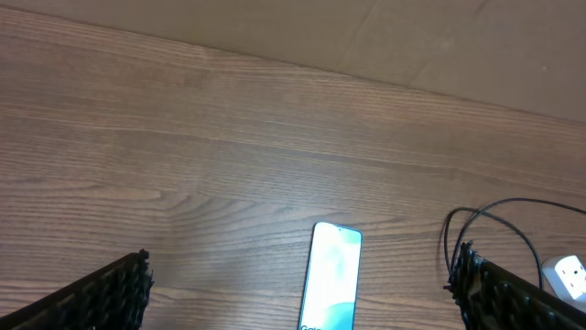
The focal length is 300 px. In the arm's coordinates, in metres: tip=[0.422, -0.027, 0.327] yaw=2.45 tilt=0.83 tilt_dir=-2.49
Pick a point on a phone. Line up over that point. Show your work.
Phone: at (328, 305)
Where the gripper would land: (231, 272)
Offset right in the image: about 0.133 m
Offset up in the image: about -0.042 m
Image right, in the arm's axes = (cos(yaw), sin(yaw)) = (cos(2.45), sin(2.45)) = (-0.770, 0.638)
Image up, in the arm's axes = (-sin(yaw), cos(yaw)) = (-0.638, -0.770)
Move = offset right * image right + offset up * image up = 0.133 * (-0.770, 0.638) + (-0.042) * (-0.638, -0.770) = (-0.076, 0.117) m
Goal = tip + move = (0.422, -0.027) + (-0.076, 0.117) = (0.346, 0.090) m
Distance to move = sqrt((-0.076)^2 + 0.117^2) = 0.140 m
Lined up already (within 0.02 m)? 0.140 >= 0.02, so no
